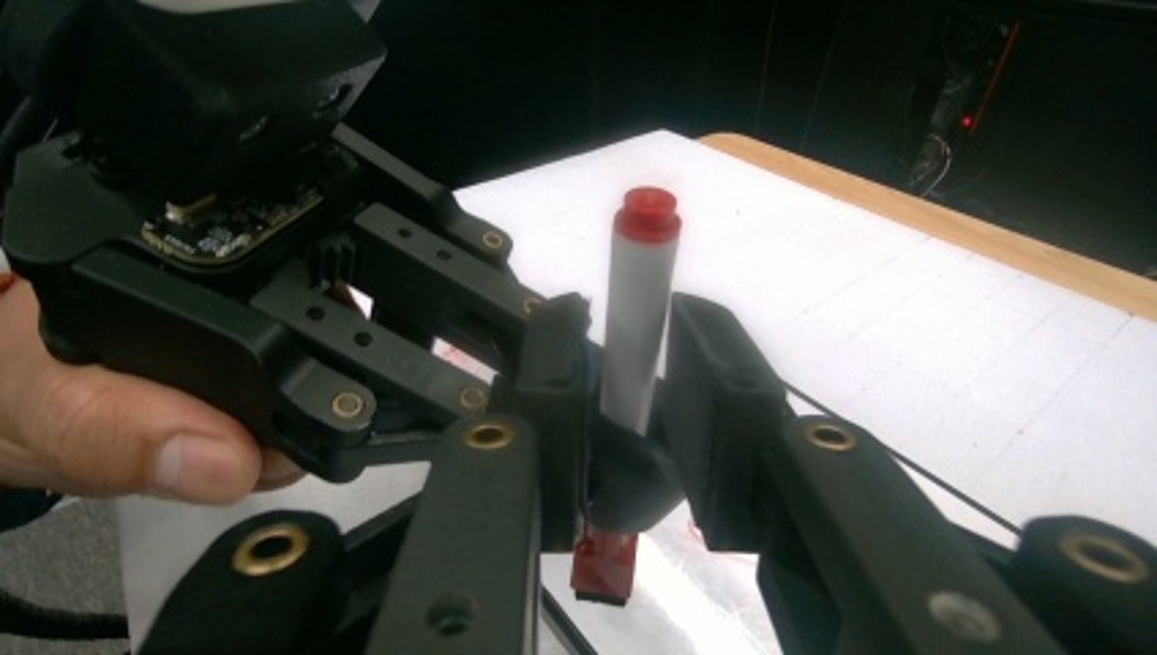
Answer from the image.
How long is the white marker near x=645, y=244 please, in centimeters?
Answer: 4.1cm
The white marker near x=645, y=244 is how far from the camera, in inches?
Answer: 3.6in
